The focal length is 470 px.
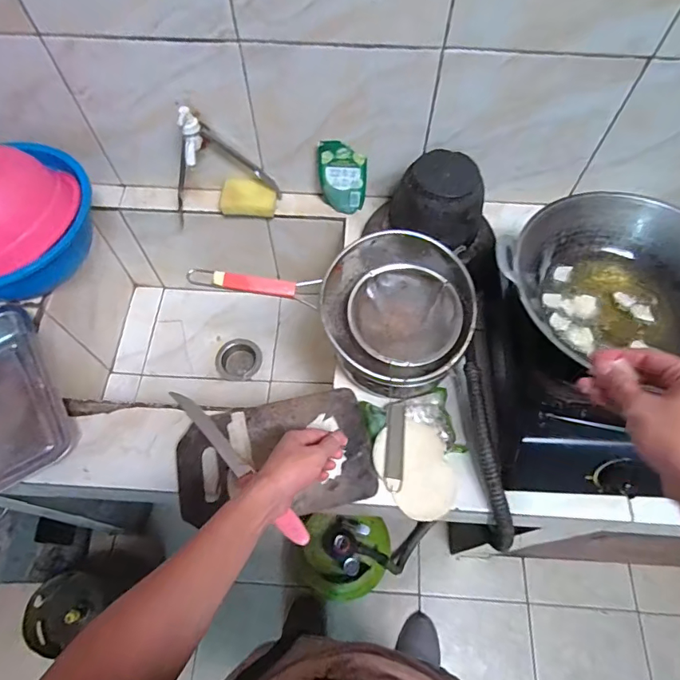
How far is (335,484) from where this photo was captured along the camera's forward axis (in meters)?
0.672

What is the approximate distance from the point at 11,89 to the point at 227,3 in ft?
1.369

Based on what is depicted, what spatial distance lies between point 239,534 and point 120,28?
732 mm

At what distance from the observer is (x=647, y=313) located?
0.642m

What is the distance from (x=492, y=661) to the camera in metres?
1.238

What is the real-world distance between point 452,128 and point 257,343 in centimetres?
62.0

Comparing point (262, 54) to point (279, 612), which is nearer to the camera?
point (262, 54)

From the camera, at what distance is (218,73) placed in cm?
74.1

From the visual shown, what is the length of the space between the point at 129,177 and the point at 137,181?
0.063 ft

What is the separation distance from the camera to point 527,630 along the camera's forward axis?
4.155 ft

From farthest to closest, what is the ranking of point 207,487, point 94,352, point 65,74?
1. point 94,352
2. point 65,74
3. point 207,487

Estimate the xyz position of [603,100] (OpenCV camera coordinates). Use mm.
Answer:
(419, -381, 742)

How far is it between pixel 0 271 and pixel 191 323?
44.7 centimetres

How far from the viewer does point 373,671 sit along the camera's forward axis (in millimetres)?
464

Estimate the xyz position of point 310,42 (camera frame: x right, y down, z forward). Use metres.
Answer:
(-0.044, -0.447, 0.704)

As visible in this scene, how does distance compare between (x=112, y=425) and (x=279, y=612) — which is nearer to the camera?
(x=112, y=425)

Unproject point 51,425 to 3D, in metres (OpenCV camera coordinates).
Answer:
(-0.443, 0.132, 0.718)

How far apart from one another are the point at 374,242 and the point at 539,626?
118.7 centimetres

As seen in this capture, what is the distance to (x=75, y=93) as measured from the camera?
78.1 centimetres

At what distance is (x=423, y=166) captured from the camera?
74.5cm

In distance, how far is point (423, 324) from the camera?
71.9cm

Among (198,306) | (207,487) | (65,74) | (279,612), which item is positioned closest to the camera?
(207,487)

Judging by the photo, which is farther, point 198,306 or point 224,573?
point 198,306
